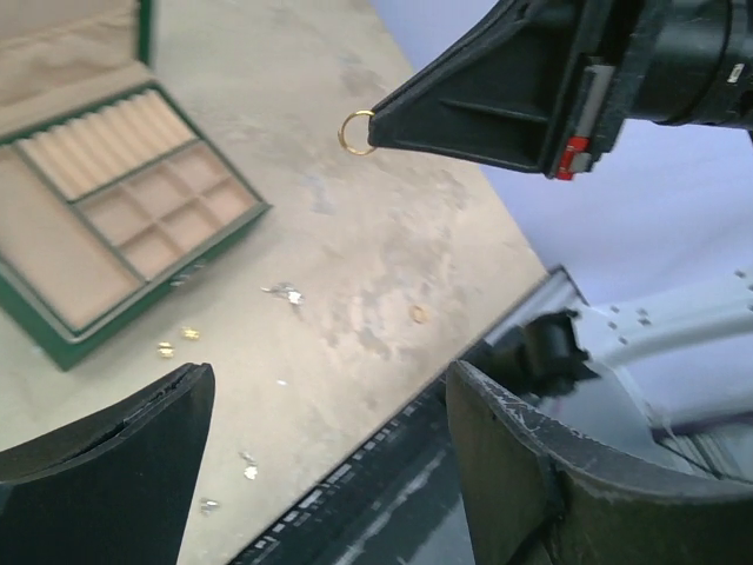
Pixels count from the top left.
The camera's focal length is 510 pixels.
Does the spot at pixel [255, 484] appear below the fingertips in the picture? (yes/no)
yes
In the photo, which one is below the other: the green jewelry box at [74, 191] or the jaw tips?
the jaw tips
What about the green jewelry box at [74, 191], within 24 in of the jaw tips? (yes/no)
yes
